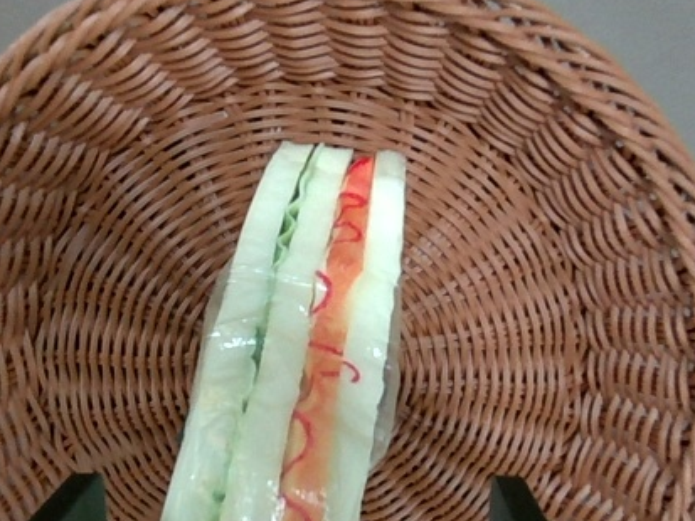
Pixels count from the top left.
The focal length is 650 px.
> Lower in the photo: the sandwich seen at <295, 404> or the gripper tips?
the gripper tips
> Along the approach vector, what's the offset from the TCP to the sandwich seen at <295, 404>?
~1.0 cm
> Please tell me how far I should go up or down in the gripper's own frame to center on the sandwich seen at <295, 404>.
up 1.8 cm
